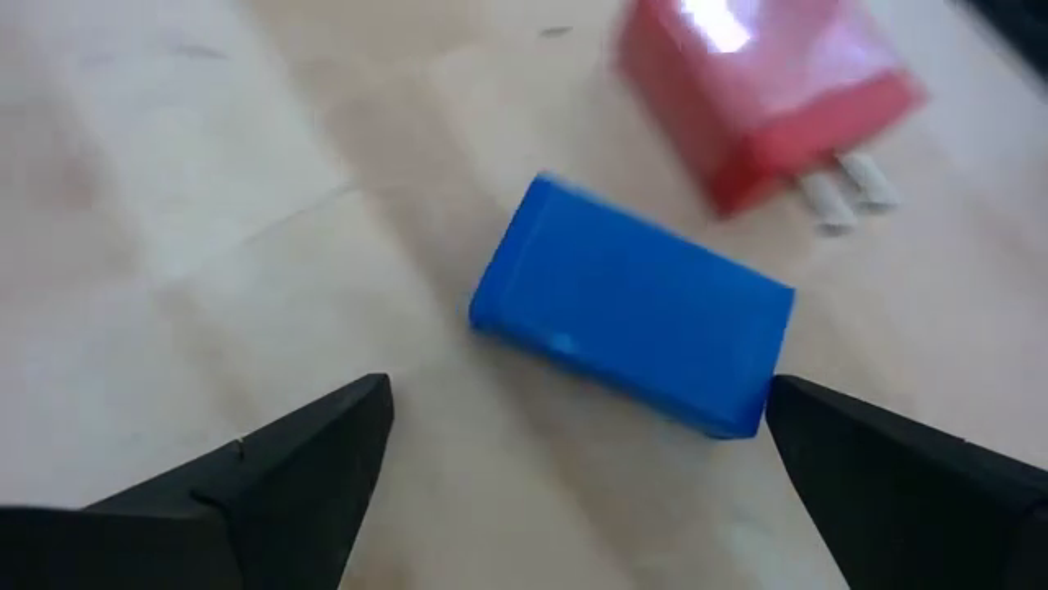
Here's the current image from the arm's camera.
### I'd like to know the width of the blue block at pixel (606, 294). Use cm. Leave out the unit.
3.0

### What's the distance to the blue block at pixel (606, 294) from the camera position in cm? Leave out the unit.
9.6

